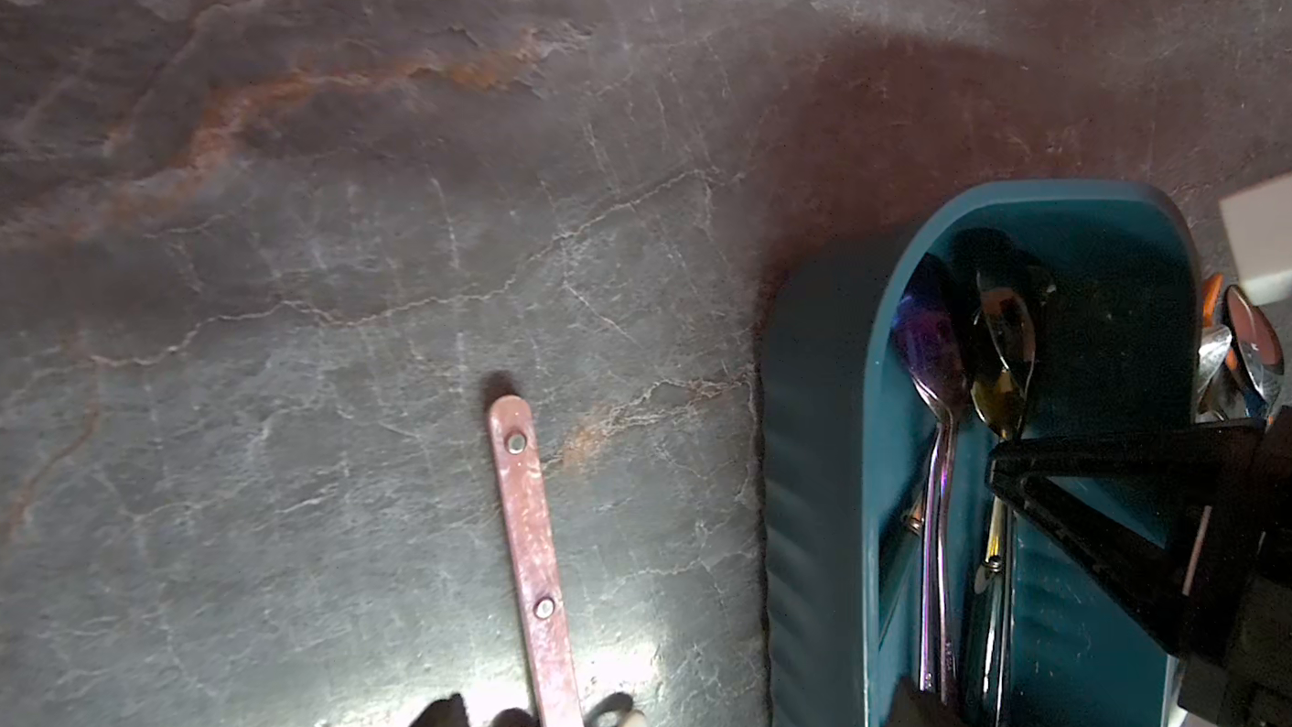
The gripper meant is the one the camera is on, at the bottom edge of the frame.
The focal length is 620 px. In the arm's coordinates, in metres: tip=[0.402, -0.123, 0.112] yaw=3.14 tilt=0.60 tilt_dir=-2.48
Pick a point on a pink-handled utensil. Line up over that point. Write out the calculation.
Pink-handled utensil: at (534, 555)
Where the gripper would land: (532, 536)
Offset right in the picture ~ 0.000 m
Offset up in the picture ~ -0.005 m
Picture right, in the arm's axes = (cos(yaw), sin(yaw)) = (cos(3.14), sin(3.14)) = (-1.000, 0.002)
Picture up, in the arm's axes = (-sin(yaw), cos(yaw)) = (-0.002, -1.000)
Move = offset right * picture right + offset up * picture up = 0.000 * (-1.000, 0.002) + (-0.005) * (-0.002, -1.000) = (0.000, 0.005) m
Target = tip + move = (0.402, -0.123) + (0.000, 0.005) = (0.402, -0.118) m
Distance to move = sqrt(0.000**2 + 0.005**2) = 0.005 m
Already lined up (within 0.02 m)? 0.005 < 0.02, so yes
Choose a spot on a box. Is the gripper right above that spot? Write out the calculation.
Box: at (818, 555)
Where the gripper would land: (532, 536)
Offset right in the picture ~ 0.077 m
Offset up in the picture ~ -0.010 m
Picture right, in the arm's axes = (cos(yaw), sin(yaw)) = (cos(3.14), sin(3.14)) = (-1.000, 0.002)
Picture up, in the arm's axes = (-sin(yaw), cos(yaw)) = (-0.002, -1.000)
Move = offset right * picture right + offset up * picture up = 0.077 * (-1.000, 0.002) + (-0.010) * (-0.002, -1.000) = (-0.077, 0.010) m
Target = tip + move = (0.402, -0.123) + (-0.077, 0.010) = (0.325, -0.113) m
Distance to move = sqrt((-0.077)**2 + 0.010**2) = 0.078 m
Lined up (within 0.02 m)? 0.078 >= 0.02, so no
